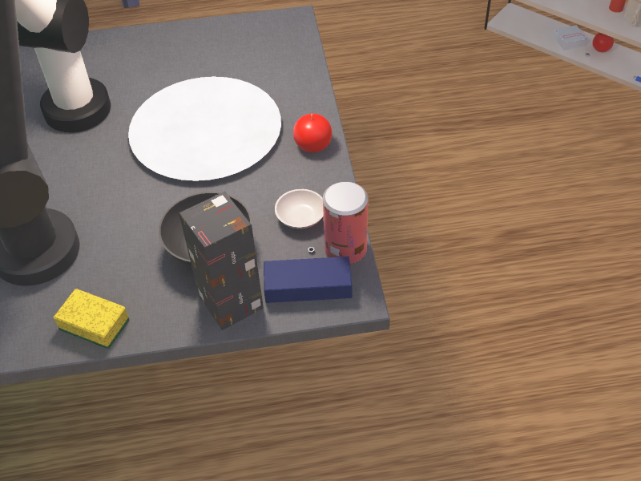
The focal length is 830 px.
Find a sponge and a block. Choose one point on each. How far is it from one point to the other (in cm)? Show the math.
Sponge: at (91, 318), depth ~ 118.8 cm
Block: at (307, 279), depth ~ 122.2 cm
Offset in the image plane ~ 31.2 cm
Depth offset = 122.2 - 118.8 = 3.4 cm
Straight-line distance = sqrt(offset in the image plane**2 + depth offset**2) = sqrt(31.2**2 + 3.4**2) = 31.4 cm
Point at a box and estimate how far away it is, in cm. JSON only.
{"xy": [223, 259], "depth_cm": 109.9}
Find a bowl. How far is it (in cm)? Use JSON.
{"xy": [300, 208], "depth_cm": 135.1}
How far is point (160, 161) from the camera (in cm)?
142.0
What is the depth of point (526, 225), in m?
2.174
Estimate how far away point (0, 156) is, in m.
1.110
